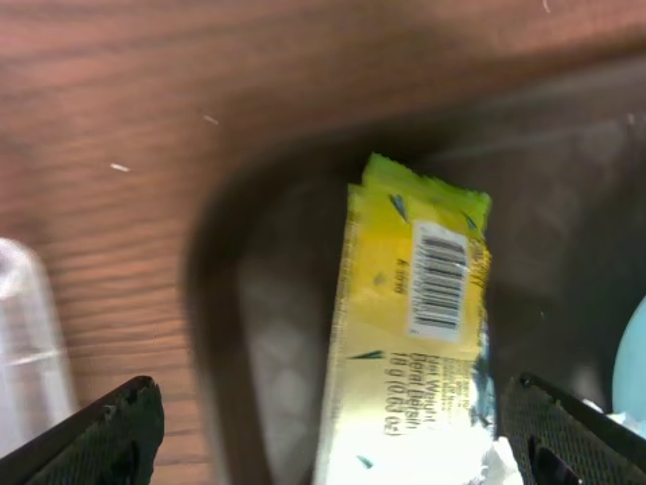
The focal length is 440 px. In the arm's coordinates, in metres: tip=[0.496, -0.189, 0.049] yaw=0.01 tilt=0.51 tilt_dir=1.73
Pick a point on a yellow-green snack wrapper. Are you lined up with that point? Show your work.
Yellow-green snack wrapper: at (408, 403)
Going straight down, the gripper lands at: (331, 371)
Error right in the image ≈ 0.021 m
Error up in the image ≈ -0.007 m
Image right, in the arm's axes = (cos(yaw), sin(yaw)) = (cos(0.01), sin(0.01)) = (1.000, 0.010)
Image up, in the arm's axes = (-sin(yaw), cos(yaw)) = (-0.010, 1.000)
Move = error right × image right + error up × image up = 0.021 × (1.000, 0.010) + (-0.007) × (-0.010, 1.000) = (0.021, -0.007) m
New position = tip + move = (0.496, -0.189) + (0.021, -0.007) = (0.517, -0.196) m
Distance to move = √(0.021² + (-0.007)²) = 0.022 m
Lined up (within 0.02 m)? 0.022 ≥ 0.02, so no
